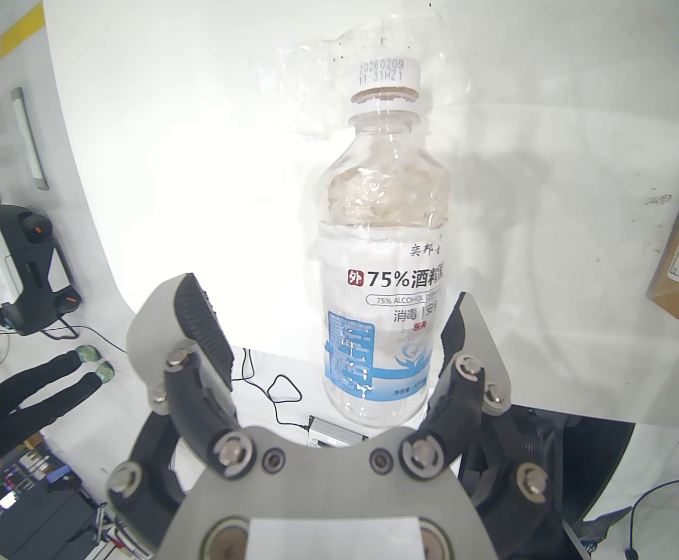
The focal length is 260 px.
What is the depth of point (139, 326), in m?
0.090
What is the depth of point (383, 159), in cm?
9.8
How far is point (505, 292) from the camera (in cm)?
15.1
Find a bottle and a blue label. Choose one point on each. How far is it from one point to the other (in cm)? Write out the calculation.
Bottle: pixel (380, 230), depth ≈ 9.8 cm
Blue label: pixel (350, 347), depth ≈ 11.6 cm
Gap in the image plane ≈ 5.1 cm
Depth gap = 11.6 − 9.8 = 1.8 cm
Total distance = √(gap in the image plane² + depth gap²) = √(5.1² + 1.8²) = 5.4 cm
